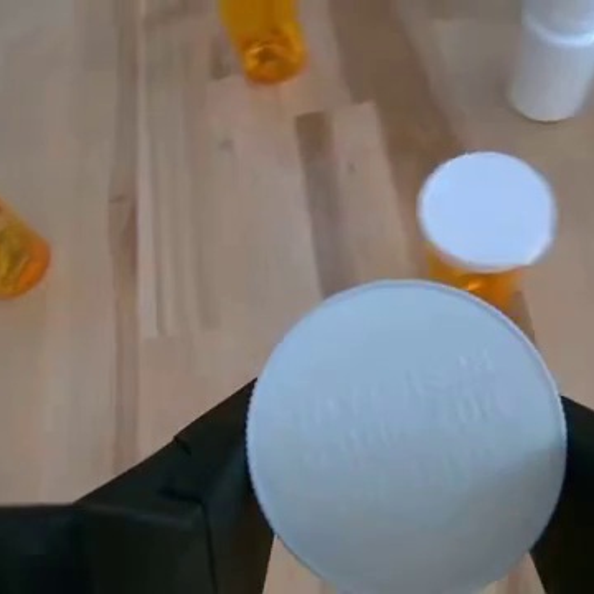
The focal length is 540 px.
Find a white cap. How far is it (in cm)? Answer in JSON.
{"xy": [408, 439], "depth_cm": 7.2}
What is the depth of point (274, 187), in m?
0.274
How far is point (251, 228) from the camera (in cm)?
26.5
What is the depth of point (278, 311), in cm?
24.6
